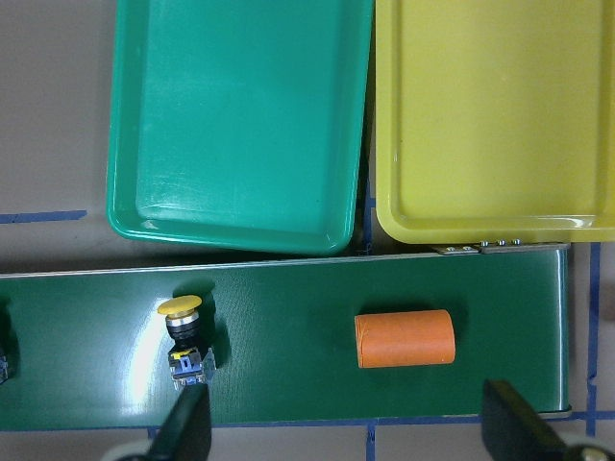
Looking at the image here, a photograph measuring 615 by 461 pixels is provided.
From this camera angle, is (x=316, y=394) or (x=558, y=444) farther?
(x=316, y=394)

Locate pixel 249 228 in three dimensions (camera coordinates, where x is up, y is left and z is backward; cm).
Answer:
(0.3, 6.4, -47.2)

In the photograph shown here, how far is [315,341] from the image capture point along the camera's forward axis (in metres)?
0.411

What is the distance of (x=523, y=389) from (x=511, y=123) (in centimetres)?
25.9

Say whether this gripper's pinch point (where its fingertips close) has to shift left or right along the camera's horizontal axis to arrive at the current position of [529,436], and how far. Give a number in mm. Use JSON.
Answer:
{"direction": "right", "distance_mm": 44}

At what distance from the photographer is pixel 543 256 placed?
39.7cm

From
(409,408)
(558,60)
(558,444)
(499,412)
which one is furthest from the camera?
(558,60)

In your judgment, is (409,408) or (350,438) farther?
(350,438)

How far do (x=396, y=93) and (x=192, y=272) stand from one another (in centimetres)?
26.5

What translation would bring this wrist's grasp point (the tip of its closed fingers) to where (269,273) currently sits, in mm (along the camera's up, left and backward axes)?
(19, 48, -247)

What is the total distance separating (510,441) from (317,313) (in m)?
0.290

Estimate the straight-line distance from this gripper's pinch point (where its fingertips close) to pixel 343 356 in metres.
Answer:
0.259

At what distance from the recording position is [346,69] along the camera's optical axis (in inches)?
17.72

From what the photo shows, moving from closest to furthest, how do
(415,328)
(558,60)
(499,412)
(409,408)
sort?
(499,412), (415,328), (409,408), (558,60)

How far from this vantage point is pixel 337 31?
45.4 cm

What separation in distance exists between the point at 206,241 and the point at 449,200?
25.3 cm

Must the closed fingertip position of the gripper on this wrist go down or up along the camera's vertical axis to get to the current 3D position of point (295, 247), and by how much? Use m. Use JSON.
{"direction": "up", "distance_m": 0.041}

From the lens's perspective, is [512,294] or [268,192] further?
[268,192]

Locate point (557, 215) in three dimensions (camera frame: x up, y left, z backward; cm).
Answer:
(1.5, -25.5, -45.9)

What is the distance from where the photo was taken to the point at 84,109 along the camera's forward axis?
0.473 metres

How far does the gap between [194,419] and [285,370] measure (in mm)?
296

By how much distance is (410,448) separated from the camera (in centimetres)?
48.4

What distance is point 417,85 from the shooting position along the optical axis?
1.490 feet

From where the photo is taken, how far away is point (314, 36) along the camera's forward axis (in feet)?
1.495

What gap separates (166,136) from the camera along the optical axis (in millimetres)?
468

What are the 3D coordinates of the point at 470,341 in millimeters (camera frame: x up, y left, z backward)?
(-101, -146, -406)

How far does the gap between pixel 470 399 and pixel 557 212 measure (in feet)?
0.689
